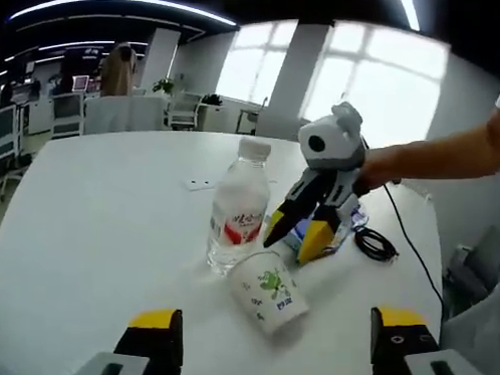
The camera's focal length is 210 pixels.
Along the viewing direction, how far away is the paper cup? It's about 20.1 cm away.
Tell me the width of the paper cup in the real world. Just about 6.1 cm.
